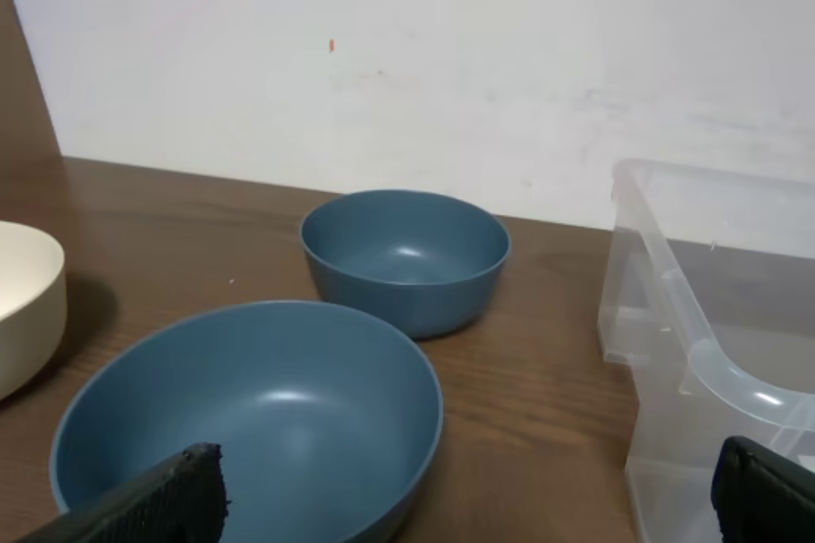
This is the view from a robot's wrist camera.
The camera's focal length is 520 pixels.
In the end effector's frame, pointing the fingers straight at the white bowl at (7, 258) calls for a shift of 12.2 inches left and 2.5 inches down.
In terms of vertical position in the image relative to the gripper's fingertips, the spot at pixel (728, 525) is further down.
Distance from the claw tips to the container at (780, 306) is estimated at 17.3 inches.
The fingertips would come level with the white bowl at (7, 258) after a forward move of 9.8 inches.
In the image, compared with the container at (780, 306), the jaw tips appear lower.
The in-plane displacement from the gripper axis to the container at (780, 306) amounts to 10.8 inches right and 5.3 inches down.
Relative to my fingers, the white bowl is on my left.
